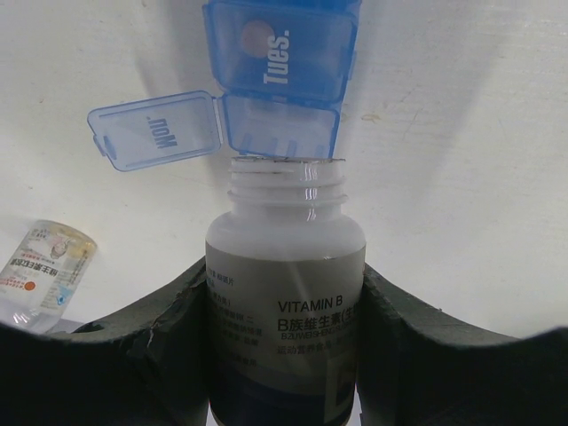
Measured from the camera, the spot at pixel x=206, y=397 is 10.9 centimeters away.
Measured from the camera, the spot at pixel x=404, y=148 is 14.2 centimeters away.
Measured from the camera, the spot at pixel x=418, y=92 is 12.0 centimeters away.
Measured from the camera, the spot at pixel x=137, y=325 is 7.1 centimeters away.
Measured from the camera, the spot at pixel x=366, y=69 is 11.6 centimeters away.
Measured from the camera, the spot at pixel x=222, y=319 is 9.9 centimeters away.
